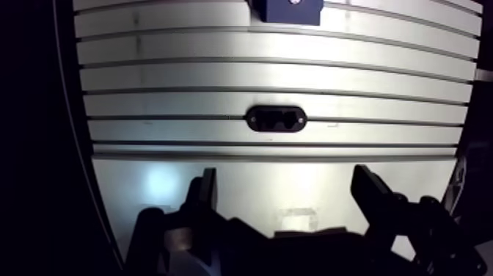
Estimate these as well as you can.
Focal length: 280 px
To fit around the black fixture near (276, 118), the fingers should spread 4.6 cm.
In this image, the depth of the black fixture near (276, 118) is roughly 47.1 cm.
